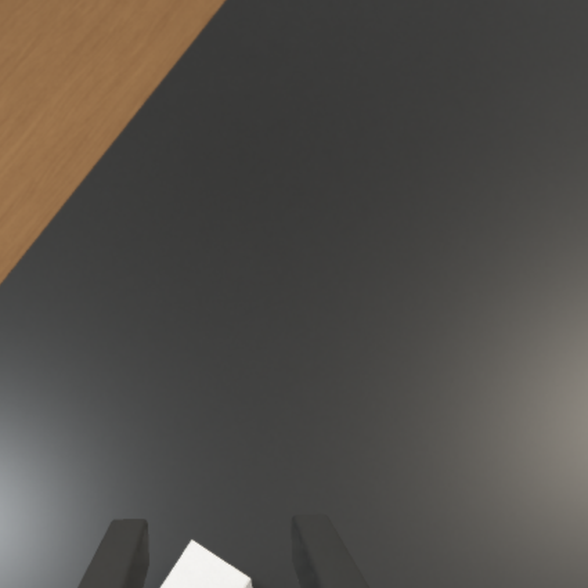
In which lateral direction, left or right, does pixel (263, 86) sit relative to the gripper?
Right.
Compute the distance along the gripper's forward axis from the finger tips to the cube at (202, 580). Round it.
3 centimetres.
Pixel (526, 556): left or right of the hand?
Right.
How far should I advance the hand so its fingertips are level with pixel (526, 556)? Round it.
5 centimetres.
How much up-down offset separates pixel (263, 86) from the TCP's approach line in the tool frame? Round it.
18 centimetres up.
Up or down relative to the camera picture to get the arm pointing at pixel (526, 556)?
Down.
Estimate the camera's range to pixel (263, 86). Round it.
33 centimetres.
